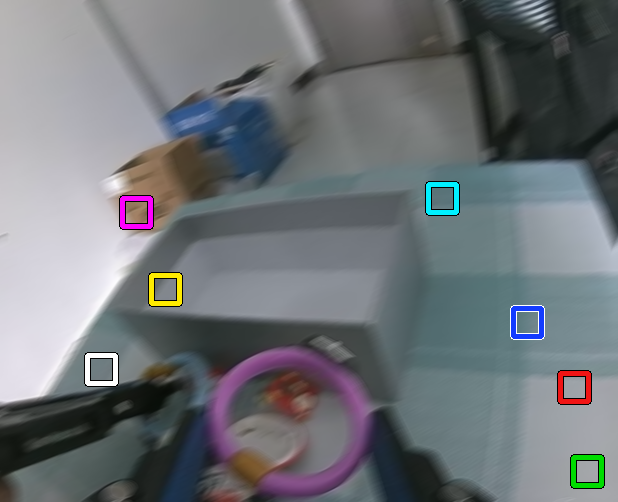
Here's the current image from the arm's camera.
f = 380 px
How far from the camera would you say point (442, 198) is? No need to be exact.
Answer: About 30 centimetres
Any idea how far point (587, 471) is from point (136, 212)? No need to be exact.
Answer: About 117 centimetres
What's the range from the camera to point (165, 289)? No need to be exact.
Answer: About 27 centimetres
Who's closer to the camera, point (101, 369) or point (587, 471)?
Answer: Point (587, 471)
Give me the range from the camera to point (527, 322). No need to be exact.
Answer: About 18 centimetres
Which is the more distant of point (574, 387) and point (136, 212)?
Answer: Point (136, 212)
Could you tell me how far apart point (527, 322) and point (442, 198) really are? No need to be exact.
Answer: About 14 centimetres
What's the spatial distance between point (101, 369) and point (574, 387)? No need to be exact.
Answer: About 34 centimetres
